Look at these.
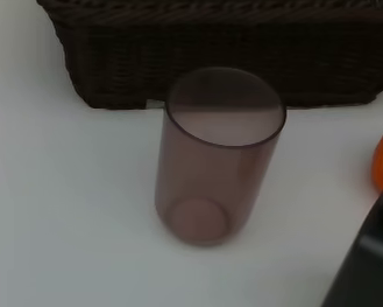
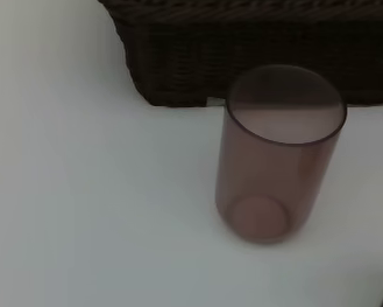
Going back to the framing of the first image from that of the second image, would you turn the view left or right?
right
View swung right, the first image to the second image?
no
